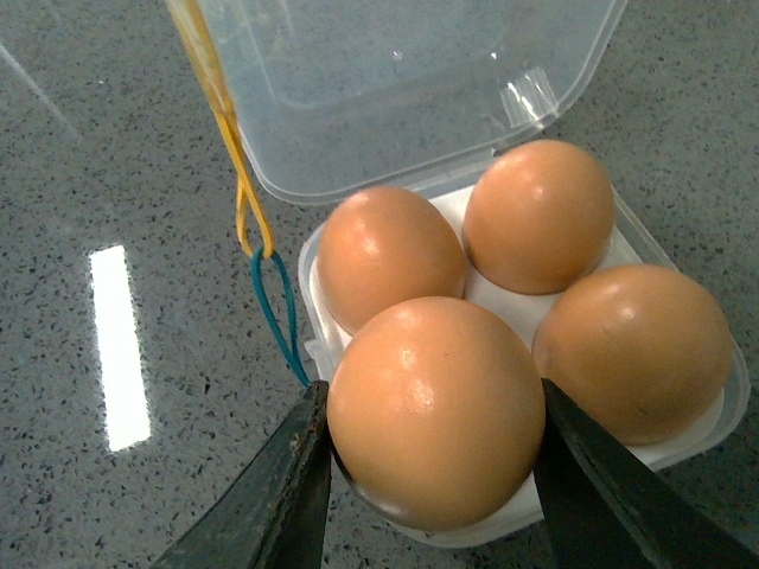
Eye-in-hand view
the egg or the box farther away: The box.
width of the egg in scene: 3.9 centimetres.
